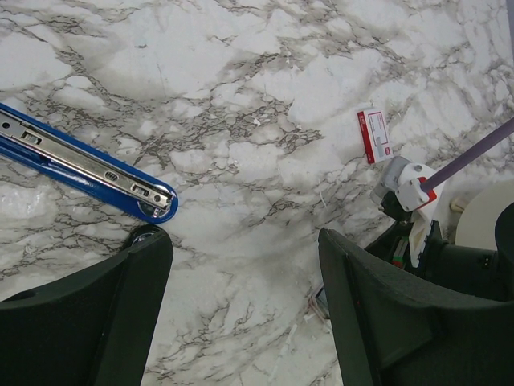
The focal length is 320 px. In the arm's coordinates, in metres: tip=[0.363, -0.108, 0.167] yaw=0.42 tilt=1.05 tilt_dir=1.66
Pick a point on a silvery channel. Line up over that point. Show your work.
Silvery channel: pixel (88, 165)
Spot straight below the gripper: (167, 232)
Gap right in the picture ≈ -0.065 m
Gap up in the picture ≈ 0.051 m
Picture right, in the arm's axes = (cos(yaw), sin(yaw)) = (cos(0.42), sin(0.42)) = (0.913, 0.408)
Picture up, in the arm's axes = (-sin(yaw), cos(yaw)) = (-0.408, 0.913)
Move = gap right × picture right + gap up × picture up = -0.065 × (0.913, 0.408) + 0.051 × (-0.408, 0.913) = (-0.080, 0.020) m
Target = tip + move = (0.363, -0.108) + (-0.080, 0.020) = (0.283, -0.088) m
Distance to move = √((-0.080)² + 0.020²) = 0.082 m
Lined up before the move (within 0.02 m)? 0.082 ≥ 0.02, so no
